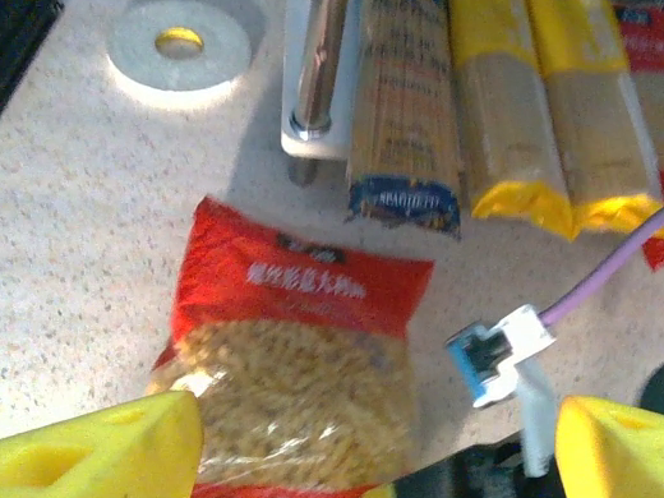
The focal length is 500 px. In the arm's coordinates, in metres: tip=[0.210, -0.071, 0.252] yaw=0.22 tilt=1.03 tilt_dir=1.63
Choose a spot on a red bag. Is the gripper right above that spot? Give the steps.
Red bag: at (300, 353)
Going straight down, the gripper lands at: (281, 492)
Offset right in the image: about 0.002 m
Offset up in the image: about 0.073 m
Image right, in the arm's axes = (cos(yaw), sin(yaw)) = (cos(0.22), sin(0.22)) = (0.976, 0.218)
Image up, in the arm's axes = (-sin(yaw), cos(yaw)) = (-0.218, 0.976)
Move = offset right * image right + offset up * image up = 0.002 * (0.976, 0.218) + 0.073 * (-0.218, 0.976) = (-0.014, 0.072) m
New position = tip + move = (0.210, -0.071) + (-0.014, 0.072) = (0.196, 0.001) m
Length of the move = sqrt((-0.014)^2 + 0.072^2) = 0.073 m
Lined up (within 0.02 m)? 0.073 >= 0.02, so no
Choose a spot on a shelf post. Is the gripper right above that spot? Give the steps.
Shelf post: at (326, 33)
Going straight down, the gripper lands at: (281, 492)
Offset right in the image: about -0.009 m, ignoring height (the point only appears right of the landing spot because of the viewpoint)
Offset up in the image: about 0.227 m
Image right, in the arm's axes = (cos(yaw), sin(yaw)) = (cos(0.22), sin(0.22)) = (0.976, 0.218)
Image up, in the arm's axes = (-sin(yaw), cos(yaw)) = (-0.218, 0.976)
Move = offset right * image right + offset up * image up = -0.009 * (0.976, 0.218) + 0.227 * (-0.218, 0.976) = (-0.058, 0.220) m
New position = tip + move = (0.210, -0.071) + (-0.058, 0.220) = (0.152, 0.149) m
Length of the move = sqrt((-0.058)^2 + 0.220^2) = 0.228 m
Lined up (within 0.02 m)? 0.228 >= 0.02, so no
